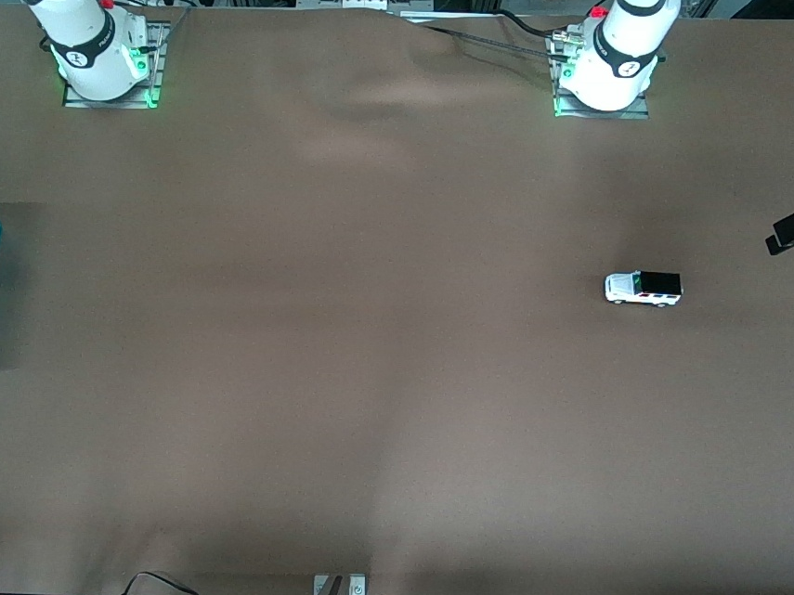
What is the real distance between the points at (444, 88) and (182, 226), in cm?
60.0
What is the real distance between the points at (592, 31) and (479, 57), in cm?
22.1
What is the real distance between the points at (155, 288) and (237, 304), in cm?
15.8
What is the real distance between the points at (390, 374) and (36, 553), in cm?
64.7
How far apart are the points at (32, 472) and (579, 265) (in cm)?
103.4
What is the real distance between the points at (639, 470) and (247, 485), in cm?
66.0
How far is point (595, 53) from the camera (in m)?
1.164
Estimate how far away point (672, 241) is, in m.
1.150
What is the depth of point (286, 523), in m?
0.991
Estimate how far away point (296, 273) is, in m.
1.133
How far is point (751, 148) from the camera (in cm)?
122.3
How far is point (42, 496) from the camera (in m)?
1.001
